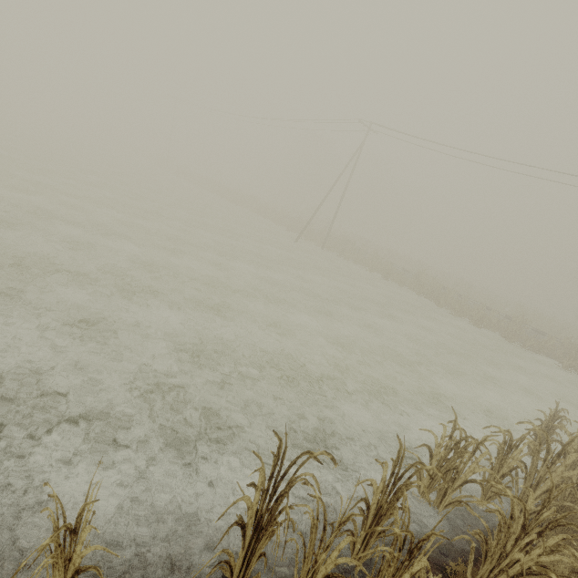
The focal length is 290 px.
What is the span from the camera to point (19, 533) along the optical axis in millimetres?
2945

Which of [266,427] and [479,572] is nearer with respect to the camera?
[479,572]

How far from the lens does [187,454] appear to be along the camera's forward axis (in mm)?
4430

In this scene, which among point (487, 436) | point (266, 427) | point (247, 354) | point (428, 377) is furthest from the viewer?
point (428, 377)

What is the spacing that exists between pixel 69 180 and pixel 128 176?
1405 centimetres

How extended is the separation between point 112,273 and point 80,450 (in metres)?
6.49

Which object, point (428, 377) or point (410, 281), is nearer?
point (428, 377)

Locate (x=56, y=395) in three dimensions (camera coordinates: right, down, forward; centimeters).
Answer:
(-365, 167, 459)

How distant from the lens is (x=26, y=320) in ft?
19.3

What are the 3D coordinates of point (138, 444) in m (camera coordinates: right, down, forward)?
(-2.22, 2.29, 4.30)

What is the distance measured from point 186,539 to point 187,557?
185 millimetres

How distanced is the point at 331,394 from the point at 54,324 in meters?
6.44

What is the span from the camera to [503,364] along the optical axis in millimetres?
16994

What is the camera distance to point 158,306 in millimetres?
8331

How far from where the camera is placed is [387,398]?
27.2 ft

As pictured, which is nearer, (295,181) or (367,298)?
(367,298)

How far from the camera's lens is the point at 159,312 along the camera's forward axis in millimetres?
8073

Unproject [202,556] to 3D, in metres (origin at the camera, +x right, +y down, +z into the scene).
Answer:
(-0.96, 2.98, 3.26)

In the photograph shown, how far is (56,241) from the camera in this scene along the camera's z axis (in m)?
9.78

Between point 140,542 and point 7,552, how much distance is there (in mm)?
1165

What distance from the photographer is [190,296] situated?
9.71 meters

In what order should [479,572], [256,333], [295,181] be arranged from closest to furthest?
[479,572] → [256,333] → [295,181]
